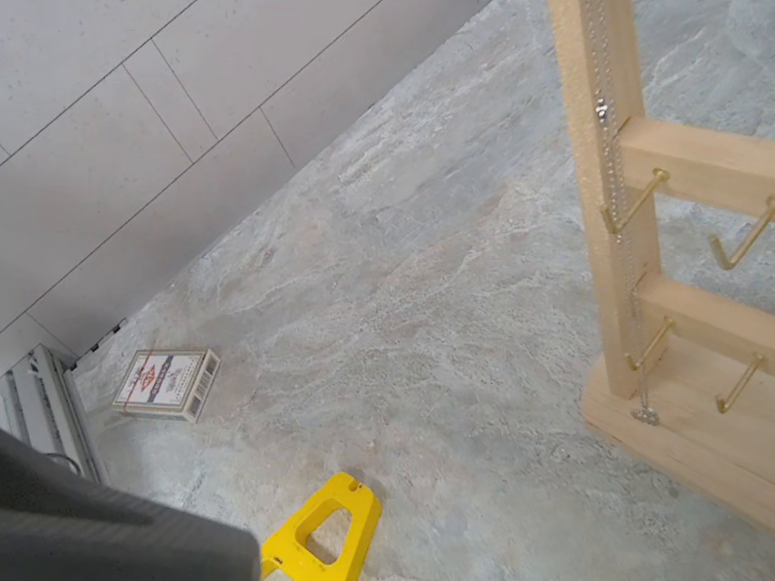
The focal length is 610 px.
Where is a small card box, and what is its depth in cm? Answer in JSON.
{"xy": [166, 381], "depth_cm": 56.1}
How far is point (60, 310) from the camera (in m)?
0.707
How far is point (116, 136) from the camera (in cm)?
65.2
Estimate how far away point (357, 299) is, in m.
0.529
